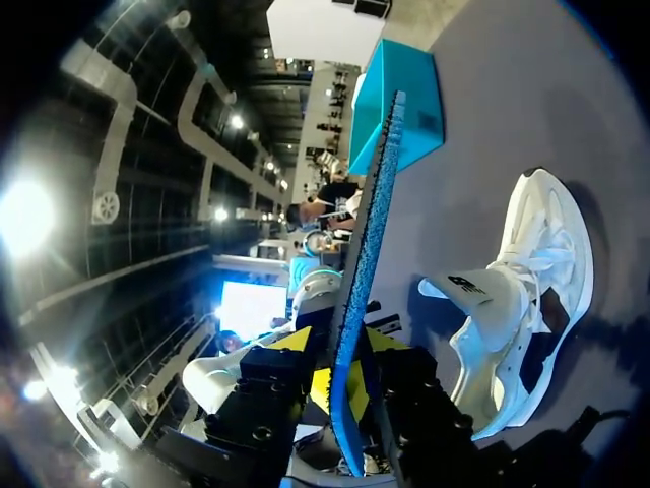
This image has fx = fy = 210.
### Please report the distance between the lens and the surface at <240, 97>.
About 5.87 m

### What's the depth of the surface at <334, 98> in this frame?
About 6.05 m

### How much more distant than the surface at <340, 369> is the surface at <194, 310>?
About 5.58 m

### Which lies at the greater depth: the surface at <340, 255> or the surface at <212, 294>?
The surface at <212, 294>

